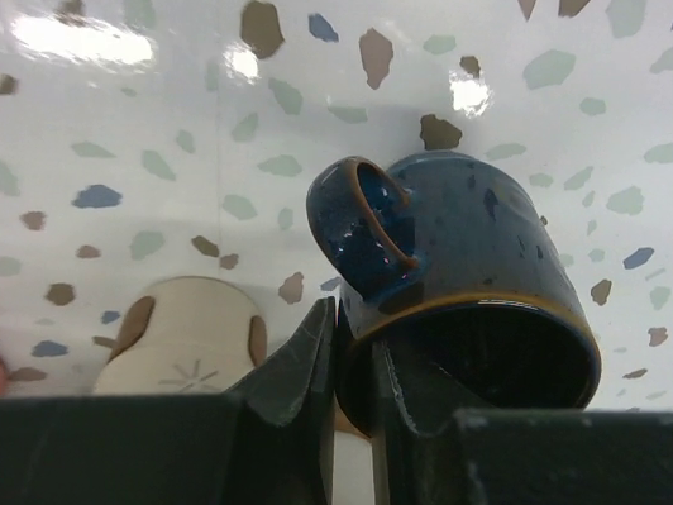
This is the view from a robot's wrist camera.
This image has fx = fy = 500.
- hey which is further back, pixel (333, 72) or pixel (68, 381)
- Pixel (68, 381).
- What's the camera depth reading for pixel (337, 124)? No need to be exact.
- Approx. 192 millimeters.
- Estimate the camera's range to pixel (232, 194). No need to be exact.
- Approx. 209 millimeters.
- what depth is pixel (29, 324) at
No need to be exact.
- Approx. 248 millimeters.
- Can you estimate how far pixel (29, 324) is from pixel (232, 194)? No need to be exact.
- Approx. 129 millimeters.
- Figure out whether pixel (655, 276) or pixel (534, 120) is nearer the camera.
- Pixel (534, 120).
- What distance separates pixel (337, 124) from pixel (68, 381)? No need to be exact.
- Approx. 207 millimeters.
